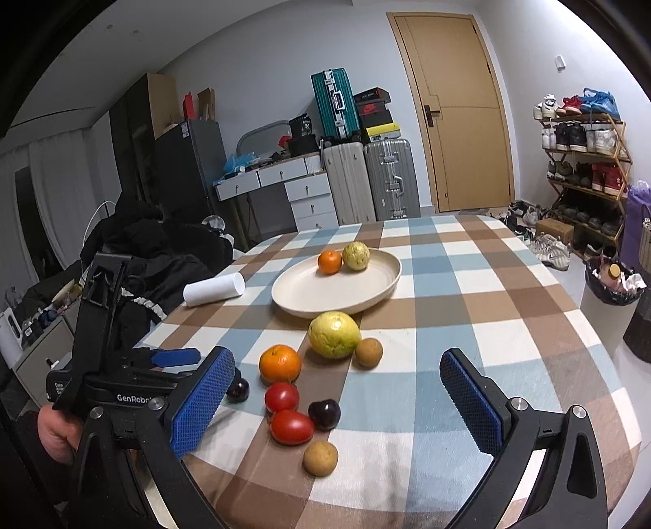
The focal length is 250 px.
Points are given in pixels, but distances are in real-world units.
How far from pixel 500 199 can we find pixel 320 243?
2491 millimetres

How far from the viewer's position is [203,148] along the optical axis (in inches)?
74.69

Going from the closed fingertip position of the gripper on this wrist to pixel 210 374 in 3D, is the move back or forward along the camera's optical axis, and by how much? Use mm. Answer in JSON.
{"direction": "back", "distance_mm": 43}

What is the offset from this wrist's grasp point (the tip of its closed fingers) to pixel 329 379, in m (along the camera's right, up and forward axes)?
(-0.008, -0.062, 0.107)

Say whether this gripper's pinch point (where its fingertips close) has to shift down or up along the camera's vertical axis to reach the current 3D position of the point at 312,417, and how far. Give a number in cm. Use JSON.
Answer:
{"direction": "down", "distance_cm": 7.5}

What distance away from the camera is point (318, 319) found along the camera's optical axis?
0.250 metres

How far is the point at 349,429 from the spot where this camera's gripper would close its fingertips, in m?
0.101

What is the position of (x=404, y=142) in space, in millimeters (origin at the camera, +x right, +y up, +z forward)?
(521, 1068, 1669)

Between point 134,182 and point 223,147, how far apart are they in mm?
1216

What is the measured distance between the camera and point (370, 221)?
200.8cm

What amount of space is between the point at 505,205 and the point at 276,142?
2.505 metres

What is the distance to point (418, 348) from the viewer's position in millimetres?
248

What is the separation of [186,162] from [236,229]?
89.4 centimetres

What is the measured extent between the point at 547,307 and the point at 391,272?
0.247 metres

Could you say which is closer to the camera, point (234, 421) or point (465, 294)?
point (234, 421)

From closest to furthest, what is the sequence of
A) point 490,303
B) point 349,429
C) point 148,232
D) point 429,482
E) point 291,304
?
point 429,482 < point 349,429 < point 490,303 < point 291,304 < point 148,232

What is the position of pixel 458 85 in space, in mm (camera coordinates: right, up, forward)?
(1200, 1928, 1676)

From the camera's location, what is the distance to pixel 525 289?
27.9 cm

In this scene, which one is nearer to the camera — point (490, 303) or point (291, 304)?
point (490, 303)

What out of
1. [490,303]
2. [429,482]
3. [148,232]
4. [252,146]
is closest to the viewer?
[429,482]

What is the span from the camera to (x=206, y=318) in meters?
0.408

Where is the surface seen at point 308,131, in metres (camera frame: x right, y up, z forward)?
(-0.230, 1.221, 1.776)

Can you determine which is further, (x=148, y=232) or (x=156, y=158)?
(x=156, y=158)

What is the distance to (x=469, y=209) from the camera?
230.1 centimetres

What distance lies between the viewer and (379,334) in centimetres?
28.3

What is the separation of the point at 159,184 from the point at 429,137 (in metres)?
2.795

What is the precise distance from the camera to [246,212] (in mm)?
2428
